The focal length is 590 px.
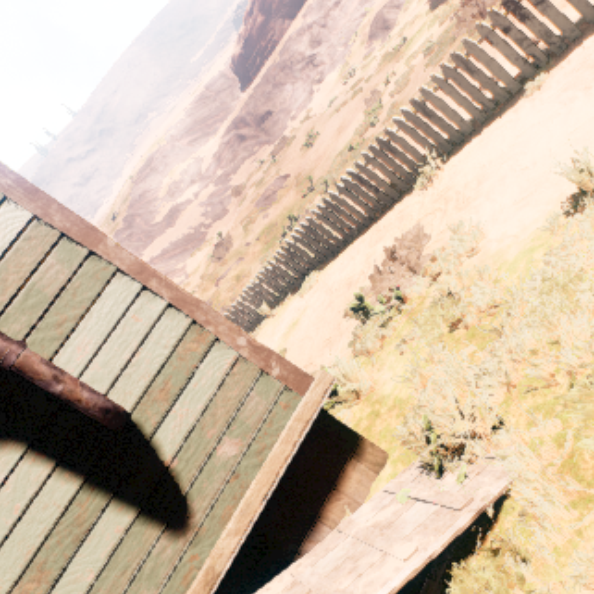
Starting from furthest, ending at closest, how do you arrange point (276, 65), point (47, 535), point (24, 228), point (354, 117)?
point (276, 65) → point (354, 117) → point (24, 228) → point (47, 535)

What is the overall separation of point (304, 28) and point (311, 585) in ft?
157

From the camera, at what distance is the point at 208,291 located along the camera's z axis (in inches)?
1072

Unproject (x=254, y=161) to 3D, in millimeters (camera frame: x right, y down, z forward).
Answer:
(-3097, -9648, 44878)

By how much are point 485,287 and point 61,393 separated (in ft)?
11.4

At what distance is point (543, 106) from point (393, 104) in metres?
12.8

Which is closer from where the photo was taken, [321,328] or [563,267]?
[563,267]

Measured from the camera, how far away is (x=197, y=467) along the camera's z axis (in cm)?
419

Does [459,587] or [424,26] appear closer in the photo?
[459,587]

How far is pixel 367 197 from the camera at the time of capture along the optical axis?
37.3 feet

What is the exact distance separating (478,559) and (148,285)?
284 centimetres

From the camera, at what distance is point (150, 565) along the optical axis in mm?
3970

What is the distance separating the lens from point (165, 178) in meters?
55.2

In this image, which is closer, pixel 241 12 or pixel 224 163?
pixel 224 163

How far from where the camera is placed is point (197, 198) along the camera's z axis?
4781 cm

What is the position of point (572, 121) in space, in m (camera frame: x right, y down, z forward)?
(2.73, -1.70, 6.05)

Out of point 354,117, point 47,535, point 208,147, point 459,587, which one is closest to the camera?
point 459,587

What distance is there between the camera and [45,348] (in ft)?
13.2

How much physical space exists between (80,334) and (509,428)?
2.93 m

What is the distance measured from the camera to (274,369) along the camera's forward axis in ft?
14.8

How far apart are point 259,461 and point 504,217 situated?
3.52 m

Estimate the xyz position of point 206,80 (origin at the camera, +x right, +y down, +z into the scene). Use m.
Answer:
(-9.40, -22.10, 64.68)

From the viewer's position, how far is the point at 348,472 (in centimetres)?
468
